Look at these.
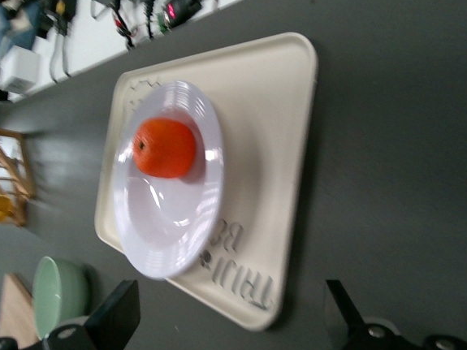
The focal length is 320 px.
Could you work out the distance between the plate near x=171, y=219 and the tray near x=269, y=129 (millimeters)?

174 mm

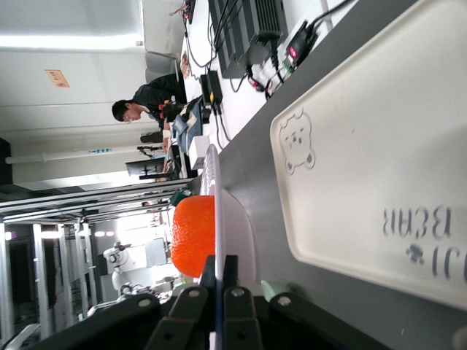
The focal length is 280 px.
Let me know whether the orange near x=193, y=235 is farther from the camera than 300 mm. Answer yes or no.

no

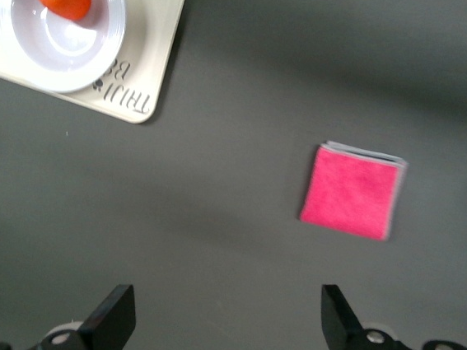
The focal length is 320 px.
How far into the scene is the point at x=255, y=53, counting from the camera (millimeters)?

466 mm

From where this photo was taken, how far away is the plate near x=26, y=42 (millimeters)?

533 mm

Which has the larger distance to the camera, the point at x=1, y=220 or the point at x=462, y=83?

the point at x=1, y=220

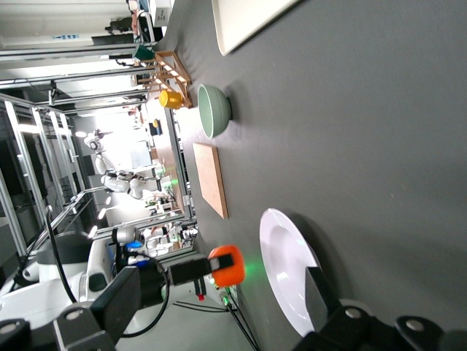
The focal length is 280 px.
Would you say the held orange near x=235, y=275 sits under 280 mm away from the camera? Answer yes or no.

no

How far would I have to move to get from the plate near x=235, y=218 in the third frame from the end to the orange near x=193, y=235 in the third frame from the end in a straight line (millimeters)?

35 mm

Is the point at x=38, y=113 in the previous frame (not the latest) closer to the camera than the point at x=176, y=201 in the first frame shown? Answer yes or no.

no

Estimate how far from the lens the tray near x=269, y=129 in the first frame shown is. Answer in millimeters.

296 mm

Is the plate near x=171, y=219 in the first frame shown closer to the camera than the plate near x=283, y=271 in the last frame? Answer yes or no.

yes

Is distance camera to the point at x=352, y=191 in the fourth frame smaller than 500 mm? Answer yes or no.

yes

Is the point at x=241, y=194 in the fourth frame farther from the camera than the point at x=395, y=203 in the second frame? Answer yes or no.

yes

